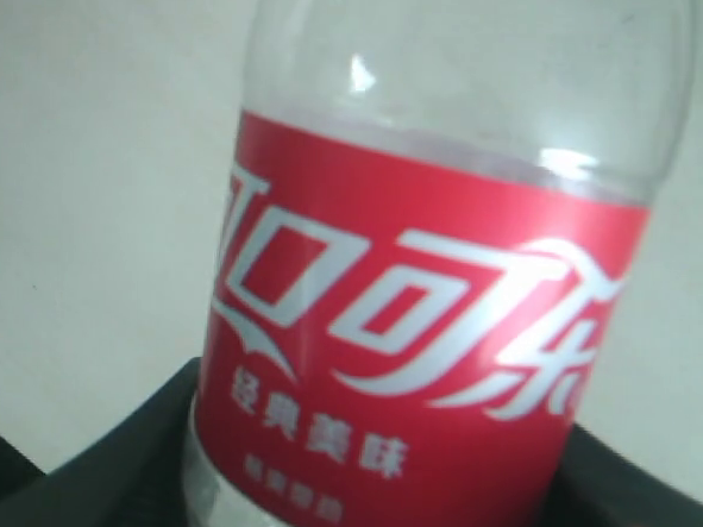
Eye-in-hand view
Prompt: Can you tell if the spot at pixel (x=102, y=472) is more than 0.12 metres away from the camera? Reply YES or NO.
Response: NO

Prompt: Give me the range from the camera to the spot at pixel (x=537, y=449). (Unit: meters)
Response: 0.071

Prompt: depth from camera for the spot at pixel (x=608, y=497)
(Unit: meters)
Response: 0.068

Prompt: camera distance: the spot at pixel (x=93, y=302) less than the spot at pixel (x=292, y=438)? Reply YES or NO.
Response: NO

Prompt: Depth of the spot at pixel (x=641, y=297) from the viewer? (Unit: meters)
Response: 0.260

